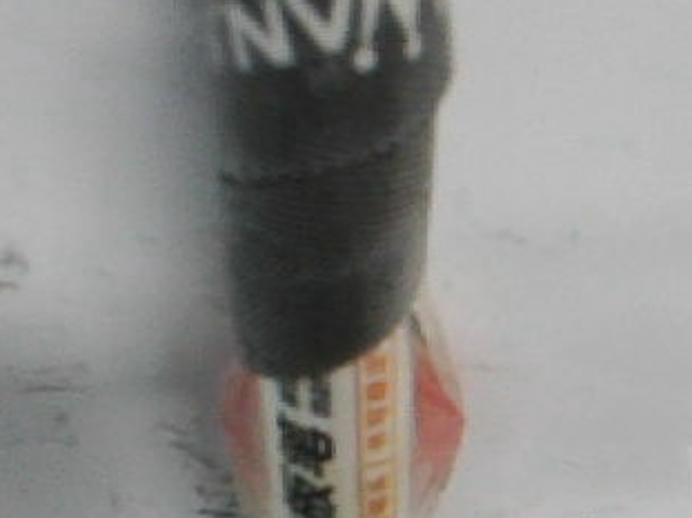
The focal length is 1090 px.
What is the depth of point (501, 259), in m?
0.127
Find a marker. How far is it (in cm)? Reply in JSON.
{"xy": [328, 32], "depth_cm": 8.5}
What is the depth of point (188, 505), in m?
0.153
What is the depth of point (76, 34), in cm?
11.2
